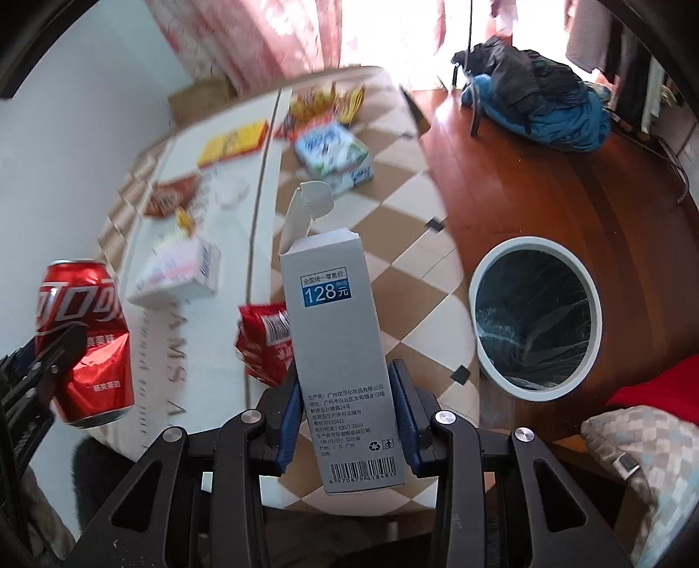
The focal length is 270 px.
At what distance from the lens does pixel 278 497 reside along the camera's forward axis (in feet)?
0.54

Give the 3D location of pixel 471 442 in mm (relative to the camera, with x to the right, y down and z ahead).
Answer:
(36, 42, 64)

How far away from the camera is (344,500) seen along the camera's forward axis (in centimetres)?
15.7

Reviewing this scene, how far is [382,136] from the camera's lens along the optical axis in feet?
0.82

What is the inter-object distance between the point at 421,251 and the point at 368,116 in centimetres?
19.3

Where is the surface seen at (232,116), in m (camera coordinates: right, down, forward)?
(-0.187, -0.296, 0.339)

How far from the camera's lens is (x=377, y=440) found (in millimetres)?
94

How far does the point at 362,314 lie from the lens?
3.92 inches

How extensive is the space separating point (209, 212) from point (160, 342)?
0.15m

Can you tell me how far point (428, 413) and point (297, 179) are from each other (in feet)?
0.81

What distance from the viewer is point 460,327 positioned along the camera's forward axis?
0.596 feet

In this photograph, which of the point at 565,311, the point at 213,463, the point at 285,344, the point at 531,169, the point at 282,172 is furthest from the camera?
the point at 531,169

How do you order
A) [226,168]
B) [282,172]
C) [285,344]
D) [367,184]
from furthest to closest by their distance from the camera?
1. [226,168]
2. [282,172]
3. [367,184]
4. [285,344]

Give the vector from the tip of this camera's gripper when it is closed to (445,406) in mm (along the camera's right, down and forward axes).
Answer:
(66, 37, 35)

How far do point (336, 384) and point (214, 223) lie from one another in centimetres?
24.3

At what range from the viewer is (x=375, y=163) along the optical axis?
0.24 metres

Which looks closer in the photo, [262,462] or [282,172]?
[262,462]

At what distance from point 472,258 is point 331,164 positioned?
0.54m

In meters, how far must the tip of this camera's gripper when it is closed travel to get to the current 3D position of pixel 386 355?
0.06

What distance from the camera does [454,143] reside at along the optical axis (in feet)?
2.49

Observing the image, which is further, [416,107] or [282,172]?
[416,107]

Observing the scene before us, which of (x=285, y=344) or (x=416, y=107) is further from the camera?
(x=416, y=107)

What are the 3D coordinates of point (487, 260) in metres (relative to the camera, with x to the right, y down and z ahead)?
(0.204, -0.053, 0.352)

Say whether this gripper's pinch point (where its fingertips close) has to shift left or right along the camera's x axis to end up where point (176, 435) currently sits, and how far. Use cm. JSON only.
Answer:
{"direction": "left", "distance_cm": 5.4}

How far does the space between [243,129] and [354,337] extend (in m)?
0.34

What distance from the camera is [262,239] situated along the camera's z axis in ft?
0.78

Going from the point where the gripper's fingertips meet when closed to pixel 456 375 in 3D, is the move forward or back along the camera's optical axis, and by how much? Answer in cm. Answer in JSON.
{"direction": "forward", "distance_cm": 4.1}
